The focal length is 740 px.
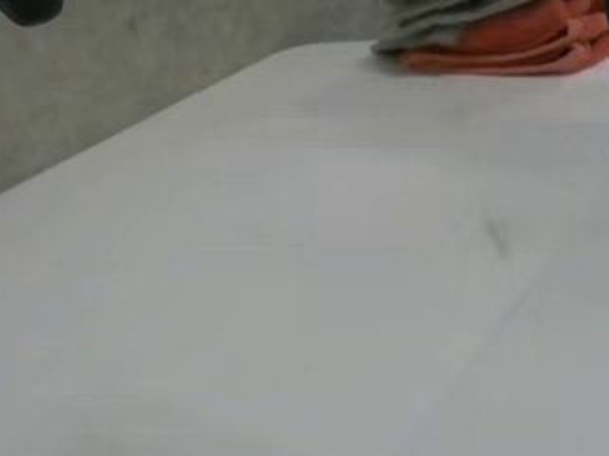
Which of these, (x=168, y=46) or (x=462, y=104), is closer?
(x=462, y=104)

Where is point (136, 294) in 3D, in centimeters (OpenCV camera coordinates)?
(-10.1, 4.0, 45.2)

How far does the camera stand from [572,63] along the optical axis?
61.4cm

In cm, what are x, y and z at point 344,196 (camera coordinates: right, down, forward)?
(2.7, -2.2, 50.8)

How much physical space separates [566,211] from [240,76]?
0.572 meters

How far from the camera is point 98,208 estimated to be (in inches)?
23.97

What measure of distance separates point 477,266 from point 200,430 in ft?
0.541

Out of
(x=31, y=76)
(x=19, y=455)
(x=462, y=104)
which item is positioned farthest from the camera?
(x=31, y=76)

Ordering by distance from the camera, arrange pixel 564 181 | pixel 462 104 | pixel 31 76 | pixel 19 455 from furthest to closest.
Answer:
pixel 31 76 > pixel 462 104 > pixel 564 181 > pixel 19 455

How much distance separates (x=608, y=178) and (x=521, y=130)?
0.104 meters

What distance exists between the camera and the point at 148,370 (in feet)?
1.236

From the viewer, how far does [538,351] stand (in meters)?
0.318

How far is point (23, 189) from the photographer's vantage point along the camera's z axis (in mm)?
712

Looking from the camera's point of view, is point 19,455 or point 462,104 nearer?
point 19,455

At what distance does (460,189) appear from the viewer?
477mm

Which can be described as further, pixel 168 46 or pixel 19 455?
pixel 168 46

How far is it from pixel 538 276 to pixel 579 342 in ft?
0.192

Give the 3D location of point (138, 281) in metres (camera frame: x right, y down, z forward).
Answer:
(-0.103, 0.033, 0.467)

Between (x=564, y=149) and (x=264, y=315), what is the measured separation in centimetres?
24.0

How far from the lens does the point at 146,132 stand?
2.568 ft

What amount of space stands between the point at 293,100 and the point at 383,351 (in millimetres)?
449

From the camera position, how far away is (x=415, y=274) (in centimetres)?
39.9

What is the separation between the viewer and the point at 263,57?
974mm
